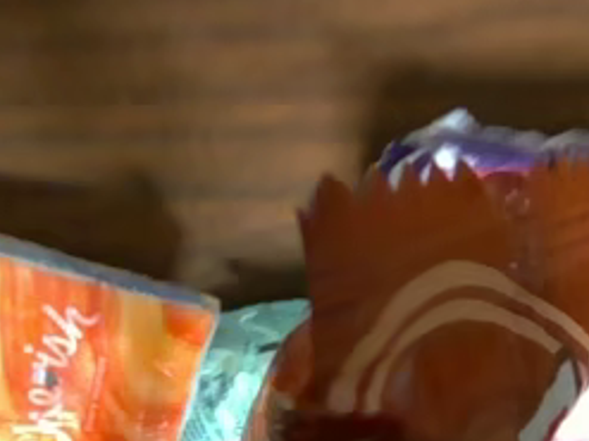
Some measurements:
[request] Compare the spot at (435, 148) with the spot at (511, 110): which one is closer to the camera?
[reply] the spot at (435, 148)
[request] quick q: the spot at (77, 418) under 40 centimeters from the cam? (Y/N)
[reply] Y
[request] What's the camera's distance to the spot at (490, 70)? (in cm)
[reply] 25.4 centimeters
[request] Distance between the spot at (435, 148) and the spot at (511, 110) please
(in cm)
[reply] 6.1 centimeters
